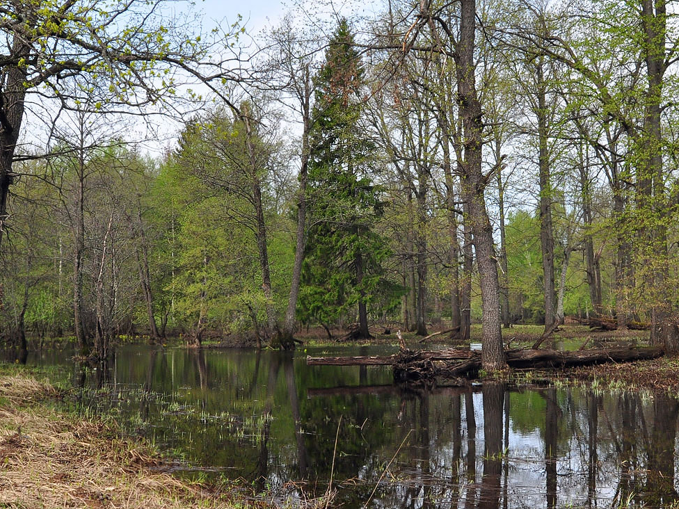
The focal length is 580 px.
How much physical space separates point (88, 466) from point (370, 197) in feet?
88.6

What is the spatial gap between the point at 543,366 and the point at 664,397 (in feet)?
15.9

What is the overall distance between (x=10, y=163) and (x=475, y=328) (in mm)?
31575

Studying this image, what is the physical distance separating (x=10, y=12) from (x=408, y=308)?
35248 mm

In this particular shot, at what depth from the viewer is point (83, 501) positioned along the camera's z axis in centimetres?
546

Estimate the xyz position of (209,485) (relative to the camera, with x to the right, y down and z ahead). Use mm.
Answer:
(-1491, 2654, 6709)

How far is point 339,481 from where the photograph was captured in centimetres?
696

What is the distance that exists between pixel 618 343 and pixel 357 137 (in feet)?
52.1

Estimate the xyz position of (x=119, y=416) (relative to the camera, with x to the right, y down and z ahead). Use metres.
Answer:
(-4.16, 3.08, 11.16)

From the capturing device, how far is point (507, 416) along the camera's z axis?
10.6m

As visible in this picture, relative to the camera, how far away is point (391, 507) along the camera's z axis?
6036 millimetres

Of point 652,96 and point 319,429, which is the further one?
point 652,96

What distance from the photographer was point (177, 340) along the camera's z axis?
37258 mm

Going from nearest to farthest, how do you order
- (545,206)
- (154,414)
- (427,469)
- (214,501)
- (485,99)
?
(214,501) < (427,469) < (154,414) < (485,99) < (545,206)

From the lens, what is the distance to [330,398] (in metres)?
13.7

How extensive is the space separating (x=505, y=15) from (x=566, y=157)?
25.8ft

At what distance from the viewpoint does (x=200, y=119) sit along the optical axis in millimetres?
8277

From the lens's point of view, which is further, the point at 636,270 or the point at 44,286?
the point at 44,286

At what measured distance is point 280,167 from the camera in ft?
101

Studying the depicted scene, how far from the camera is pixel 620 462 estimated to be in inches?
287

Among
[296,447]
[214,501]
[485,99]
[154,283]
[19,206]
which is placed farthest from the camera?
[154,283]

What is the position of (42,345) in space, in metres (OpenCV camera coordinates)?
(-16.06, 4.96, 32.16)
